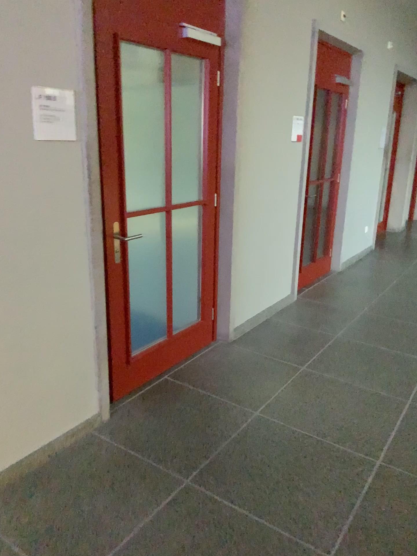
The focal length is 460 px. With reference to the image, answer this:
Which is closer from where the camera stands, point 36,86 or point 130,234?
point 36,86

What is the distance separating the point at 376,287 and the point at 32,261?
3882 millimetres

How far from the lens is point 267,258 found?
395 cm

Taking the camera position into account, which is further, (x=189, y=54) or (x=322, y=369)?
(x=322, y=369)

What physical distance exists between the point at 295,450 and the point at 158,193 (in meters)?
1.83

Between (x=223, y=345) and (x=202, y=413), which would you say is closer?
(x=202, y=413)

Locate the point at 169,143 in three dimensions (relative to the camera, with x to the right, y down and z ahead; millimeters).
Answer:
(-269, -930, 3172)

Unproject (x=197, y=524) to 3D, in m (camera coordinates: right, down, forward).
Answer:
(-0.04, 1.01, 1.89)

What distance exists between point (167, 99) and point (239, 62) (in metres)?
0.58

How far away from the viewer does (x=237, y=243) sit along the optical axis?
3477 millimetres

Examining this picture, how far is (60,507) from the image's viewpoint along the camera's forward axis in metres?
1.96

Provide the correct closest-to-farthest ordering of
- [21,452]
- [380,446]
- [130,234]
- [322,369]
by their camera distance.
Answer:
1. [21,452]
2. [380,446]
3. [130,234]
4. [322,369]

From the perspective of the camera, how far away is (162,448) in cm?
234

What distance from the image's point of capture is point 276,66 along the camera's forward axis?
3.50 metres

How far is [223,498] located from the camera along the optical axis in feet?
6.63

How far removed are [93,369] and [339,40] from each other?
386cm

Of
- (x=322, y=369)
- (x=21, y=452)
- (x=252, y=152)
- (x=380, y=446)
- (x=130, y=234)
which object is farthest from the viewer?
(x=252, y=152)

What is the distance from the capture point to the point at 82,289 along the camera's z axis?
2.29 m

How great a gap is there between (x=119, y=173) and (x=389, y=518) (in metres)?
2.04

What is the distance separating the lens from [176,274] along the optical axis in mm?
3555

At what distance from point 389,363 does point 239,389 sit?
44.8 inches

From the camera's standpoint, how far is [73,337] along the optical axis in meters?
2.30

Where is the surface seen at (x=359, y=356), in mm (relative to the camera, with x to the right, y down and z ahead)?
(1092, 572, 3355)
